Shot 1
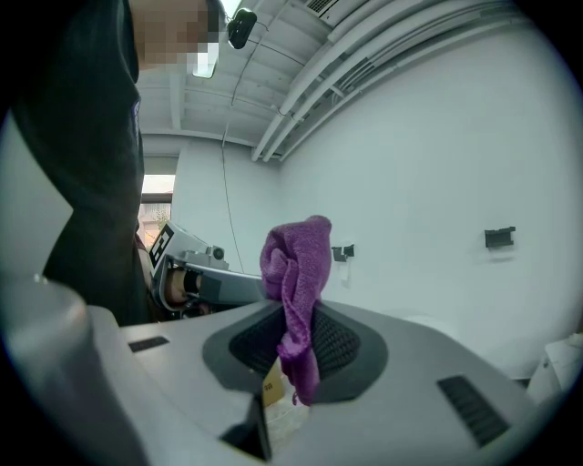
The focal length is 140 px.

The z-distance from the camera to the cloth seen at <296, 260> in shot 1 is 10 centimetres.
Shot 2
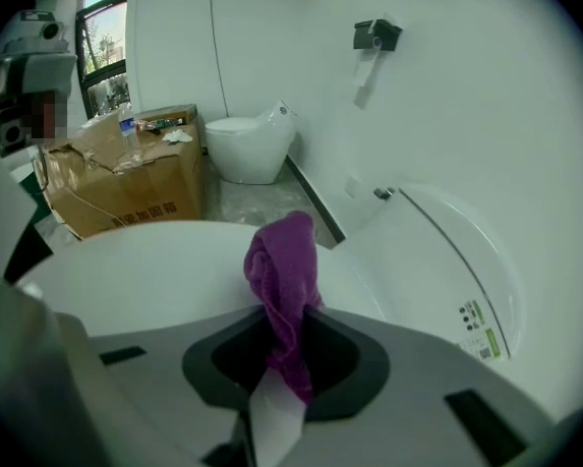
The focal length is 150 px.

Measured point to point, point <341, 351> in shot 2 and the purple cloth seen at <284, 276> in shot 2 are 5 centimetres apart.
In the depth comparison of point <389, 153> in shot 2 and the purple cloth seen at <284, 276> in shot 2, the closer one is the purple cloth seen at <284, 276> in shot 2.
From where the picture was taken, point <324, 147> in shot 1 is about 141 centimetres away.
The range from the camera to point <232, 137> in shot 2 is 87 centimetres.
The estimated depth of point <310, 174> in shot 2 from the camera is 115 centimetres.
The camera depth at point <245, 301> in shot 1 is 11 centimetres.
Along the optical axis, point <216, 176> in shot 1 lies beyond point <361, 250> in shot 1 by 59 centimetres.
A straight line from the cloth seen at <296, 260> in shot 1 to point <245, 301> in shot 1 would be 6 centimetres long.
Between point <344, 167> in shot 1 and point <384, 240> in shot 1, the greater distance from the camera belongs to point <344, 167> in shot 1.
